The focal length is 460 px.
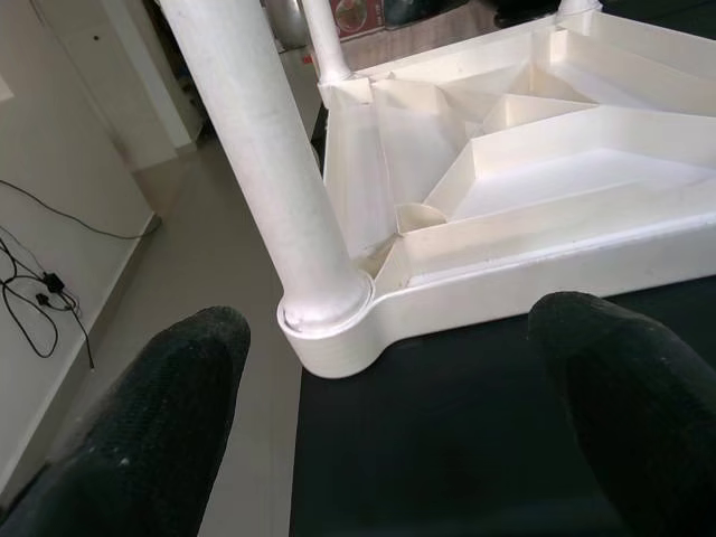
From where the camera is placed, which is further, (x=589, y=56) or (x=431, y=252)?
(x=589, y=56)

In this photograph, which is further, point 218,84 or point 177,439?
point 218,84

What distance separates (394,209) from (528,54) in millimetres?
373

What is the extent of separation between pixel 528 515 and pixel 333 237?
0.14 meters

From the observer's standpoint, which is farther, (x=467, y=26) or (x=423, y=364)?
(x=467, y=26)

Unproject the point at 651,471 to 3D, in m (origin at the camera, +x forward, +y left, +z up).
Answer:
(0.064, -0.040, -0.028)

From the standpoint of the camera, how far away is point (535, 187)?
351 millimetres

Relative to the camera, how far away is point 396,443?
0.21 metres

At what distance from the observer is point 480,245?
0.29 metres

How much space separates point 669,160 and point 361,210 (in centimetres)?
22.2

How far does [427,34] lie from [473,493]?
1.32 meters

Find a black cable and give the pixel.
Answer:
[44,295]

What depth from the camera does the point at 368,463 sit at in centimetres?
21.1

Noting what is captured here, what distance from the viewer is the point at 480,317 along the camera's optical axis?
25.4cm

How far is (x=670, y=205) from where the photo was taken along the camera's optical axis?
259mm

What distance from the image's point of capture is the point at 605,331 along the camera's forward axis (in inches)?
2.95

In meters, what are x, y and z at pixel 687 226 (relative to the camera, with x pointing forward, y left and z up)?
(0.229, -0.162, 0.022)

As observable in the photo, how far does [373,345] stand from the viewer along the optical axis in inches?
9.87
